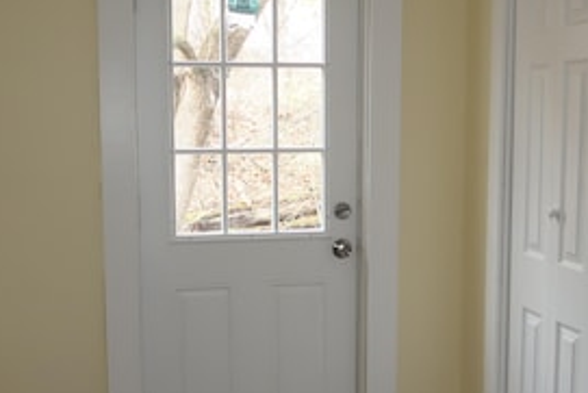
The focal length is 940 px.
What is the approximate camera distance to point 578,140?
2.81m

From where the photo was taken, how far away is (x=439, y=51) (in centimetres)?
356

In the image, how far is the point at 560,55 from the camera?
291 cm

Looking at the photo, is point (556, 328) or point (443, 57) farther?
point (443, 57)

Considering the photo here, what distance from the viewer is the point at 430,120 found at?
357 centimetres

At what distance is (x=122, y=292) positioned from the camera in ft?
11.0

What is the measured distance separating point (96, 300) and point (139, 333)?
0.20 metres

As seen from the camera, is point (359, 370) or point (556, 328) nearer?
point (556, 328)

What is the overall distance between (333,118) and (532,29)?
2.66ft

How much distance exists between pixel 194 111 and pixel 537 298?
1374 millimetres

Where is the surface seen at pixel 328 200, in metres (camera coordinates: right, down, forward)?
(0.13, 0.02, 3.57)

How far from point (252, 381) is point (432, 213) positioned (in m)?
0.94

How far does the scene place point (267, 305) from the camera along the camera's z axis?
355 centimetres

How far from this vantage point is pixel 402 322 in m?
3.60

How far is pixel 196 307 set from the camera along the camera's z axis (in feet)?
11.5

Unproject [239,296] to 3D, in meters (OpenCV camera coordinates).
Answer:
(-0.20, 0.38, 3.52)

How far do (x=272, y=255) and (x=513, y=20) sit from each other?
1.20 m

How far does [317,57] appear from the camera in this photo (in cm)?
352

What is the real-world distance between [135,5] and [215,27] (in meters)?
0.29

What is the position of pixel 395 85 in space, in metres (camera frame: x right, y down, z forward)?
(0.38, -0.41, 3.50)
